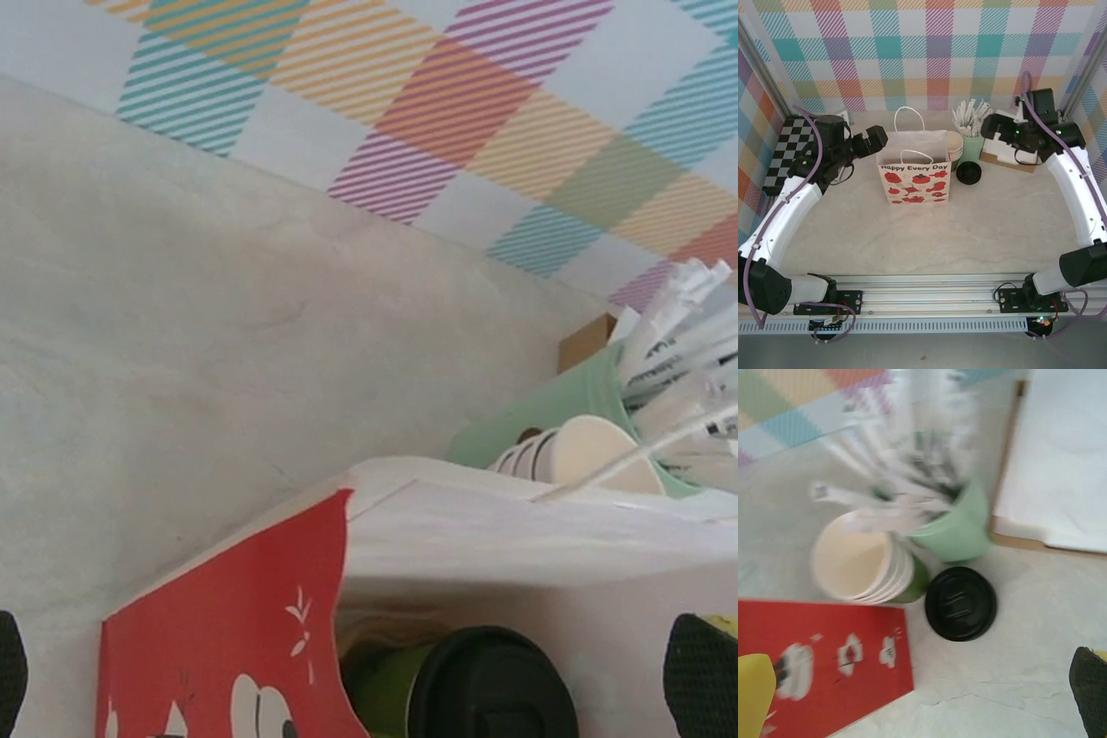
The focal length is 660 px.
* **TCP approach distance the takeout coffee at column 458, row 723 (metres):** 0.116
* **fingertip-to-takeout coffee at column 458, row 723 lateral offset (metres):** right: 0.049
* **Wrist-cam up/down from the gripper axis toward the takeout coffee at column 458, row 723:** down
